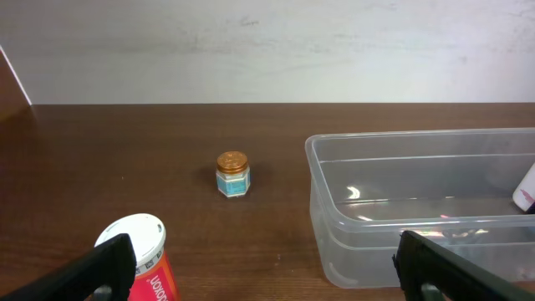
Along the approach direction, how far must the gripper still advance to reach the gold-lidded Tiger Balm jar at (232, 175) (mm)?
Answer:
That'd be 221 mm.
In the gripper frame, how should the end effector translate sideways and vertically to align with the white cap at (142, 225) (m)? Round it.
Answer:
It's 0.07 m to the left and 0.04 m down in the gripper's frame.
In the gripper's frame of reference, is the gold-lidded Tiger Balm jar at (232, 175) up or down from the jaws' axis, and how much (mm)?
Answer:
Move 104 mm down.
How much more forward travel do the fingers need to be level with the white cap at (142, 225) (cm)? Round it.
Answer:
Roughly 6 cm ahead of the tips.
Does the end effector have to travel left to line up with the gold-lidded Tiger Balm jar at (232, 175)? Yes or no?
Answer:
yes
